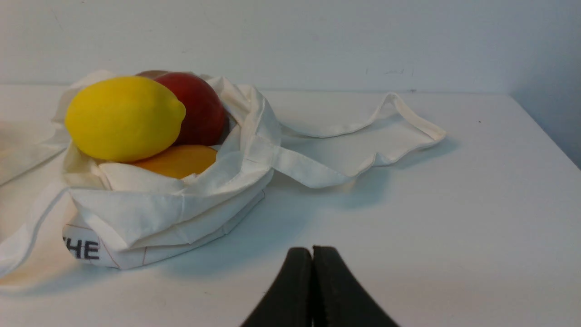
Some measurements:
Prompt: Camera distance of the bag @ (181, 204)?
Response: 23.1 centimeters.

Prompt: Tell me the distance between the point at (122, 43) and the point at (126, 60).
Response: 2.3 centimeters.

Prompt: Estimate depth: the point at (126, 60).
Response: 56.2 centimeters.

